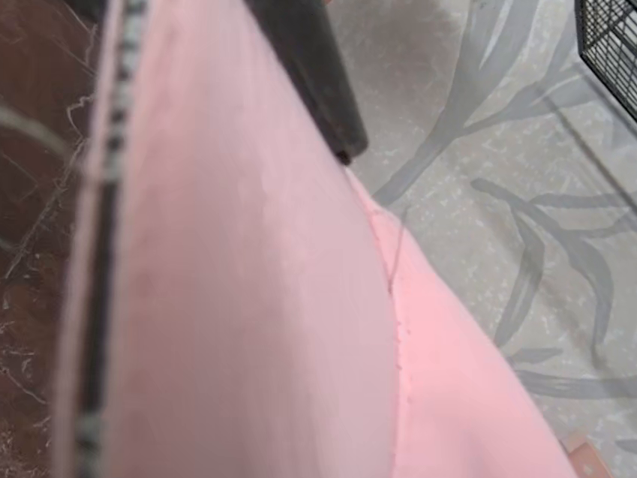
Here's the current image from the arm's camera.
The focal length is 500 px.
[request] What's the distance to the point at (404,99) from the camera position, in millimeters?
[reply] 612
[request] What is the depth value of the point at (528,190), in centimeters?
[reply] 54
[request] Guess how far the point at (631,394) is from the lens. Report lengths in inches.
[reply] 19
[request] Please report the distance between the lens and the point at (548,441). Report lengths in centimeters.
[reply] 11
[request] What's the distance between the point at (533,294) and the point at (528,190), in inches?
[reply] 4
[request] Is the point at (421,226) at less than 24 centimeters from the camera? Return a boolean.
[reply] false
